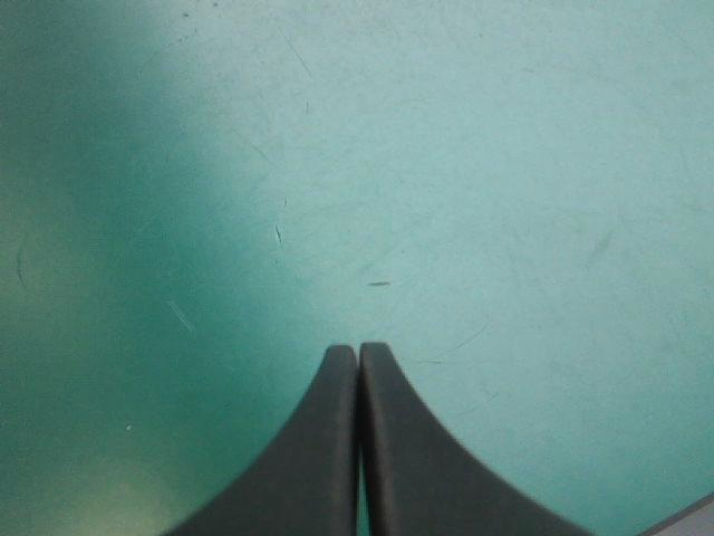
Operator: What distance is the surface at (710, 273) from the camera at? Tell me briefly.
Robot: The range from the camera to the surface at (710, 273) is 233 millimetres.
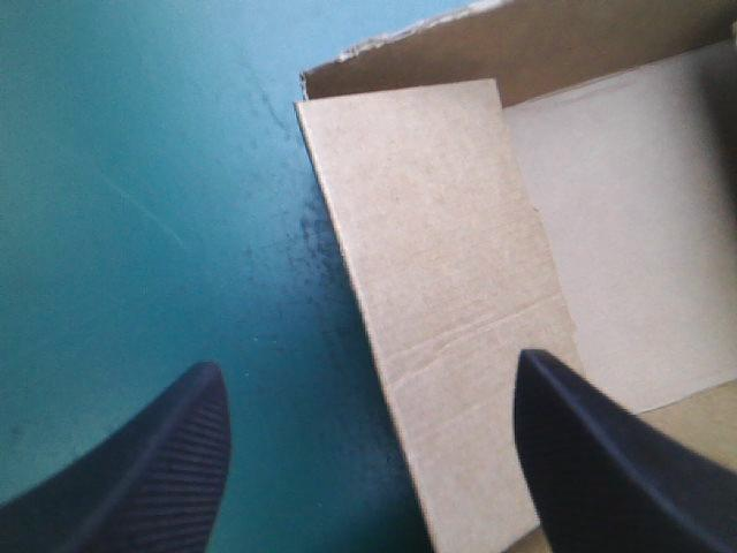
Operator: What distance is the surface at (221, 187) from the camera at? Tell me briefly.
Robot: The range from the camera to the surface at (221, 187) is 297 millimetres.
